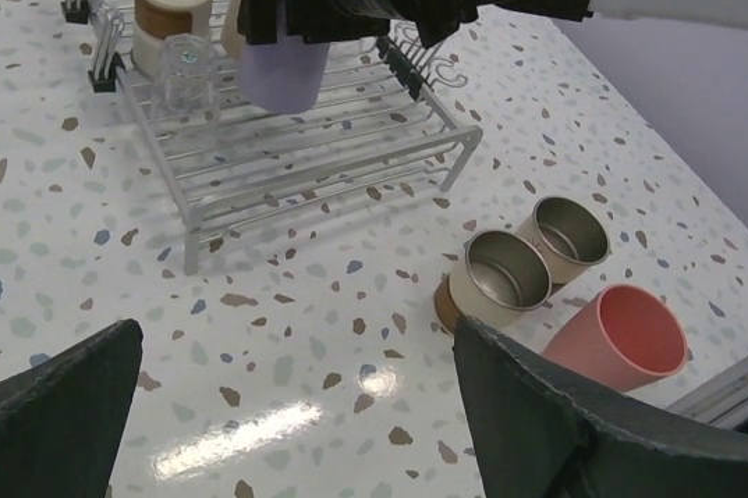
(1) To stack the small cup located at (502, 280) on top of the coral-pink cup located at (624, 320), which way across the picture must the small cup located at (502, 280) be moved, right or left? Answer in JSON.
Solution: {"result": "right"}
(2) Held up as a printed transparency and seen from its printed side, which side of the coral-pink cup located at (624, 320) would the small cup located at (502, 280) be on, right or left? Answer in JSON.
Solution: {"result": "left"}
